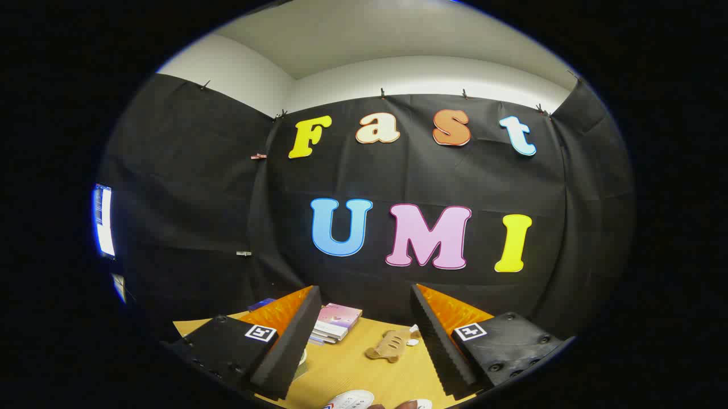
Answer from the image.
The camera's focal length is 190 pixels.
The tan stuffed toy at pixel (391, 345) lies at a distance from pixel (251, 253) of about 104.3 centimeters.
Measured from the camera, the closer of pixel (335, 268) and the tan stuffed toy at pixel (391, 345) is the tan stuffed toy at pixel (391, 345).
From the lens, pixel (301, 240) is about 97.1 centimeters away.
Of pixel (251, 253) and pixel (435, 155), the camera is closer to pixel (435, 155).
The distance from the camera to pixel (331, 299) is 87.4 centimeters.
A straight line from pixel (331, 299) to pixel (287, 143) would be 115.5 centimeters long.
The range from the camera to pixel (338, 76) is 115.7 centimeters.
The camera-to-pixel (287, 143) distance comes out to 111.3 centimeters.
